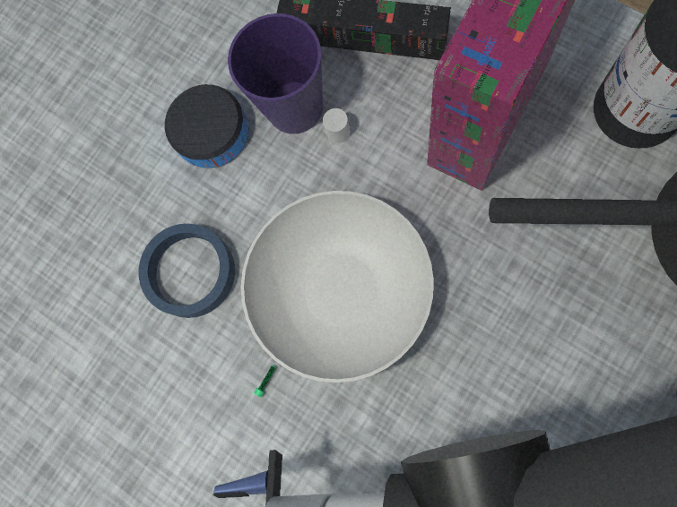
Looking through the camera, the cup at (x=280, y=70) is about 0.701 metres away.
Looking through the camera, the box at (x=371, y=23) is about 0.685 metres away.
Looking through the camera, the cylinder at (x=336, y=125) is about 0.680 metres away.
